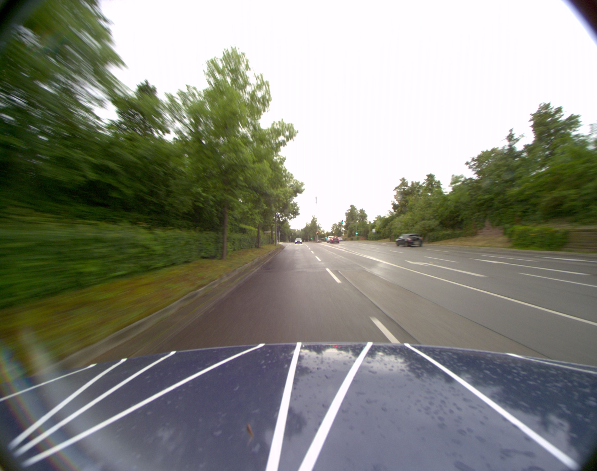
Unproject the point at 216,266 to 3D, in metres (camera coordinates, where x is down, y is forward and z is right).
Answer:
(1.18, 8.70, -3.44)

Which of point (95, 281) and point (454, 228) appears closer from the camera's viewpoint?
point (95, 281)

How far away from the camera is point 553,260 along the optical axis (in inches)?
382

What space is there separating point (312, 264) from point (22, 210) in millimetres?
10549

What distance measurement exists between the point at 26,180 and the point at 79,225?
1749mm

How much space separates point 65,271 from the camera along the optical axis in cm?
360

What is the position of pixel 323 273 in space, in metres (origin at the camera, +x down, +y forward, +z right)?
(1.52, 8.84, 0.99)

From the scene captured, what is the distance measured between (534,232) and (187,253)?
20110 mm

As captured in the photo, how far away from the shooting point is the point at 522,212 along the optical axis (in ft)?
55.3

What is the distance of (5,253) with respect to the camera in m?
2.84

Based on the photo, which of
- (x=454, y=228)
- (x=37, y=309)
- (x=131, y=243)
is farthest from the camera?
(x=454, y=228)

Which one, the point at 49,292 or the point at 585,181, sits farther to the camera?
the point at 585,181

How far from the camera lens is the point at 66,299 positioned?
3.72 m

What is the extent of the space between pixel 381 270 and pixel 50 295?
927 centimetres

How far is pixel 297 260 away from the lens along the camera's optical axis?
1421 cm

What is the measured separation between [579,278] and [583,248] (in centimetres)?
803

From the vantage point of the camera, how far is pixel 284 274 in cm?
937

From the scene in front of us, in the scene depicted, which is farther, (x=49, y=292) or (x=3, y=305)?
(x=49, y=292)

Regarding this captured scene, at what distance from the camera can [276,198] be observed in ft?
40.4

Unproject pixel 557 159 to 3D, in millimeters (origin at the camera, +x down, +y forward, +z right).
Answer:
(-5708, 15357, 18918)

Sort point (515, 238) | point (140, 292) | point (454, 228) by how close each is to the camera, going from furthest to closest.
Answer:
point (454, 228), point (515, 238), point (140, 292)

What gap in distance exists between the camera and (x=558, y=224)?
13.1 metres

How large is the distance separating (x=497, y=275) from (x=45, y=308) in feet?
37.7
